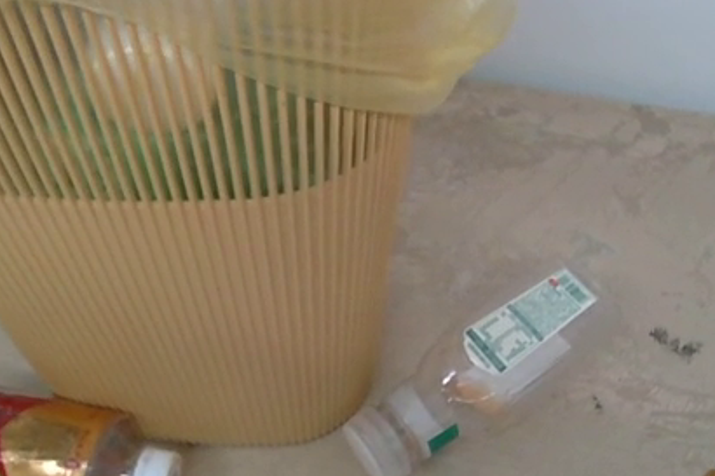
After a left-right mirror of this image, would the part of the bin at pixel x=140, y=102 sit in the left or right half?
right
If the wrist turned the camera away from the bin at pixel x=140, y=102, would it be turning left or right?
right
